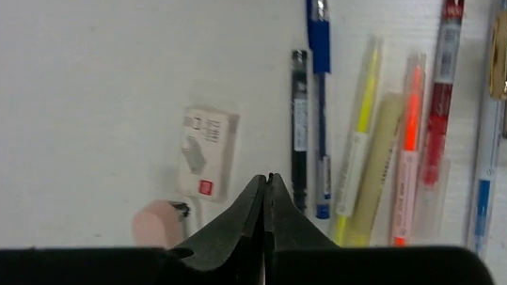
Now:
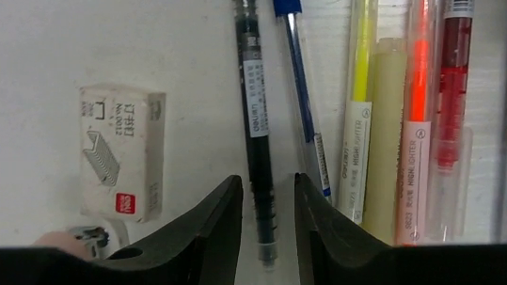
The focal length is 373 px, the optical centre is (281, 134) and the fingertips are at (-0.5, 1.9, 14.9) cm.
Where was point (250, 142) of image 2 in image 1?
[294, 154]
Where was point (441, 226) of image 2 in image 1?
[423, 227]
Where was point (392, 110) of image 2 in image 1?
[386, 141]
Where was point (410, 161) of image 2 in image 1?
[402, 178]
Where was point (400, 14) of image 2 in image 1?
[401, 76]
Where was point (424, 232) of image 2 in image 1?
[410, 230]
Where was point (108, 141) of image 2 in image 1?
[199, 144]
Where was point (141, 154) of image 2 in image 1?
[220, 155]
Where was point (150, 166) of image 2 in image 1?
[225, 163]
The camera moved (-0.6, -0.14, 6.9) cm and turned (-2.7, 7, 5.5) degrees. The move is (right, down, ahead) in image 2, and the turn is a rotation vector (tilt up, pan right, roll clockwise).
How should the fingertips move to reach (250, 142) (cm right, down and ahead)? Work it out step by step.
Match in image 1: (294, 154)
Lens distortion: small
Without the rotation = (294, 154) rotated by (2.7, -7, -5.5) degrees = (249, 137)
Disparity in y = 137 − 142 = -5 px, too small to triangulate
Depth by eye ≈ 14.7 cm
Right of the camera = (x − centre x) × depth / focal length = (250 − 281) × 14.7 / 373 = -1.2 cm
Down from the camera = (y − centre y) × depth / focal length = (142 − 134) × 14.7 / 373 = 0.3 cm
Offset = (right, down, depth) − fingertips = (-1.2, 0.3, 14.7) − (-0.5, 1.9, 14.9) = (-0.7, -1.6, -0.2) cm
Between the fingers? maybe
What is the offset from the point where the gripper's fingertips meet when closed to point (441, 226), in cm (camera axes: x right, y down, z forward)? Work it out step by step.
Match in image 1: (423, 227)
Lens distortion: small
Without the rotation = (423, 227) rotated by (2.7, -7, -5.5) degrees = (379, 194)
Disparity in x = 379 − 441 = -62 px
Pixels from centre = 379 − 281 = 98 px
Depth = (focal length × move right − pixels from centre × move ahead) / disparity = (373 × (-0.6) − 98 × 6.9) / (-62) = (-223.8 − 676.2) / (-62) = -900 / (-62) = 14.5 cm
Right of the camera = (x − centre x) × depth / focal length = (441 − 281) × 14.5 / 373 = 6.2 cm
Down from the camera = (y − centre y) × depth / focal length = (226 − 134) × 14.5 / 373 = 3.6 cm
Offset = (right, down, depth) − fingertips = (6.2, 3.6, 14.5) − (-0.5, 1.9, 14.9) = (6.7, 1.7, -0.4) cm
Between the fingers? no
